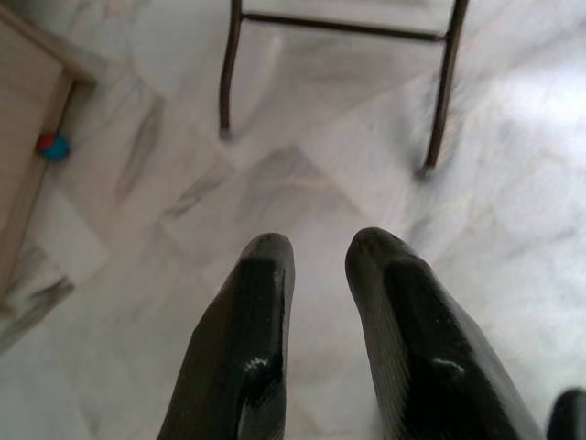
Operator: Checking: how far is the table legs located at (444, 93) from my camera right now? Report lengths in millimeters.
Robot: Looks like 628 millimeters.
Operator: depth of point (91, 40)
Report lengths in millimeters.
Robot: Approximately 939 millimeters.
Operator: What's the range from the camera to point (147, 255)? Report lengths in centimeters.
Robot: The depth is 83.7 centimeters.
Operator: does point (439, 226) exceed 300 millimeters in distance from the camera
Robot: Yes
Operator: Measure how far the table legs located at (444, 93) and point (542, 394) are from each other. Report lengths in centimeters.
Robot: Straight line: 53.4 centimeters.
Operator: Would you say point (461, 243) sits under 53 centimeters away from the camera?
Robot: No
